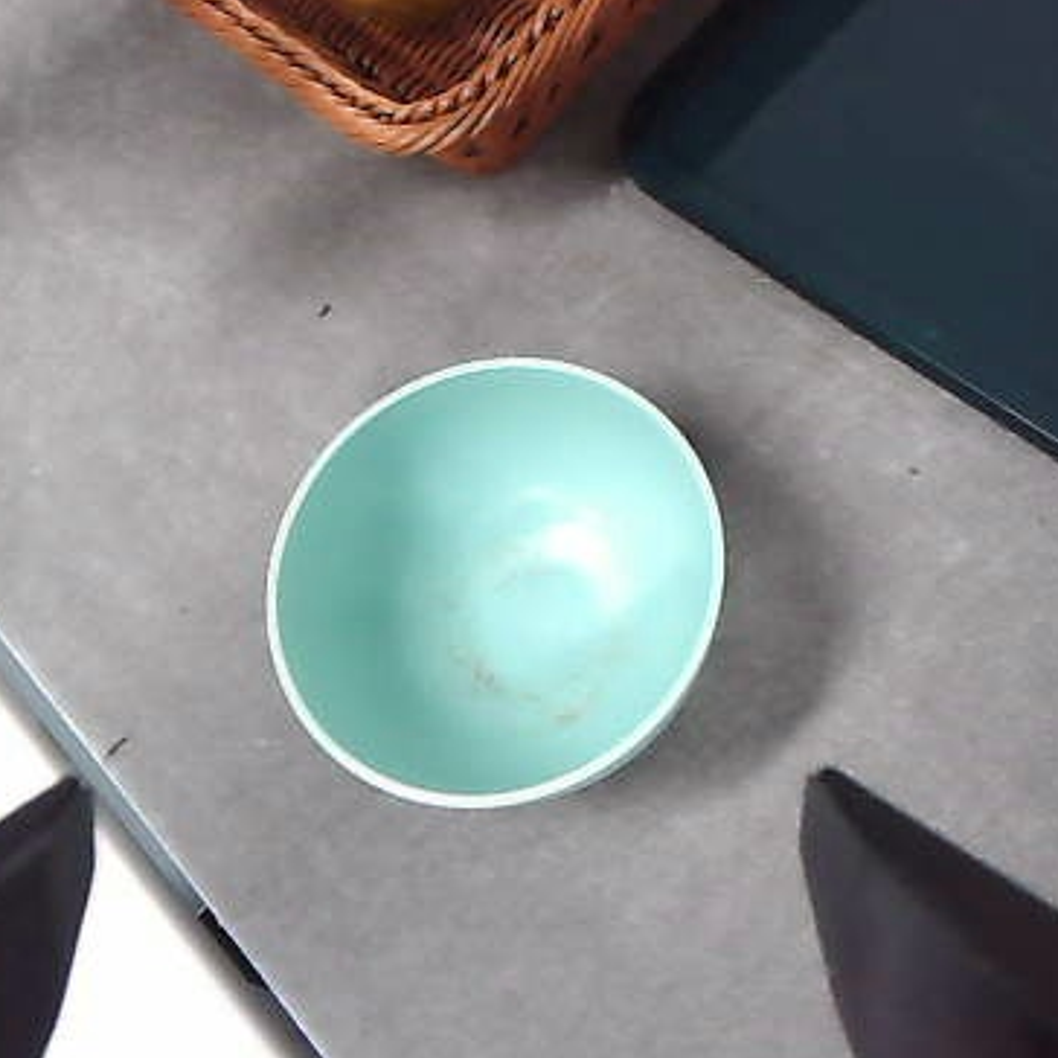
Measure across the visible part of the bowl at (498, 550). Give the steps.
Actual span ≈ 11.7 cm
Opposite edges: (495, 361), (495, 803)
Span in pixels = 803 - 361 = 442 px
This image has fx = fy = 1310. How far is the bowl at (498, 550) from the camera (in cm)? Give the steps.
Depth = focal length × actual span / span in pixels = 1310 × 11.7 / 442 = 34.7 cm
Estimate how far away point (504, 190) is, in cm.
44.3
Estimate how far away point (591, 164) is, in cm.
43.6
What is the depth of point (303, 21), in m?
0.49
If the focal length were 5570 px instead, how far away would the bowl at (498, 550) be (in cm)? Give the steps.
Depth = focal length × actual span / span in pixels = 5570 × 11.7 / 442 = 147.4 cm
